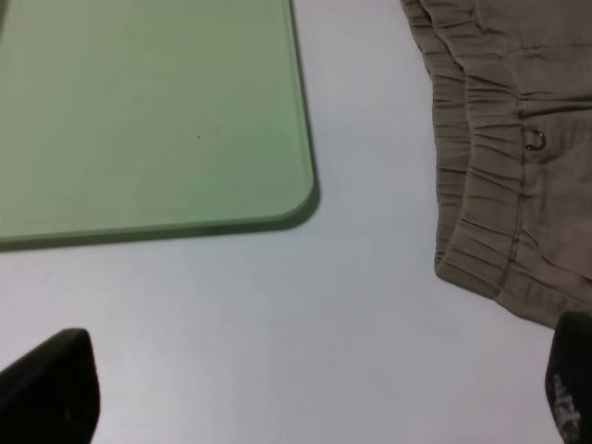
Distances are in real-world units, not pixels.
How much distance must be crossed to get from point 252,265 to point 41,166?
0.164 metres

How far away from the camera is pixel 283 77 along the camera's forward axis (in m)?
0.449

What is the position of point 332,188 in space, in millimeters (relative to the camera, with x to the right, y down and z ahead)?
(27, -22, 404)

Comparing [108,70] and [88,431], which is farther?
[108,70]

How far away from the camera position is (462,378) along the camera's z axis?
0.338 meters

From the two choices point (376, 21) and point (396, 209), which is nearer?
point (396, 209)

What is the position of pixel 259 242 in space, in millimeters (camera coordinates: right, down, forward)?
(-24, 16, 379)

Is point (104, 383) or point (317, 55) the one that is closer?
point (104, 383)

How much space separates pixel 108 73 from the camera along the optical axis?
0.438 metres

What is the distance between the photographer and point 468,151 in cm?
41.8

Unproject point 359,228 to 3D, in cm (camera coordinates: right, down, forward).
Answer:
(4.4, 0.7, 38.8)

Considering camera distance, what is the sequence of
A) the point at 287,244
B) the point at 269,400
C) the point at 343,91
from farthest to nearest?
the point at 343,91
the point at 287,244
the point at 269,400

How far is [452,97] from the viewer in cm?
45.0

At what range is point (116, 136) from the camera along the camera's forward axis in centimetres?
41.0

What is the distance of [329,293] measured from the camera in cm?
36.2

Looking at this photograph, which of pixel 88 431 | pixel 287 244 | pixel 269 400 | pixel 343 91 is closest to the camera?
pixel 88 431

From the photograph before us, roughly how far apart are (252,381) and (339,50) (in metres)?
0.284

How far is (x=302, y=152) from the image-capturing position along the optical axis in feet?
1.348

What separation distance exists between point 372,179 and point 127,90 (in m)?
0.198

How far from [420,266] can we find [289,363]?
10.9 centimetres

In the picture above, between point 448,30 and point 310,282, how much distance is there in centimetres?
25.9

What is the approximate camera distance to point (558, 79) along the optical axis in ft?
1.443

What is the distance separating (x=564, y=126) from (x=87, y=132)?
0.356 metres
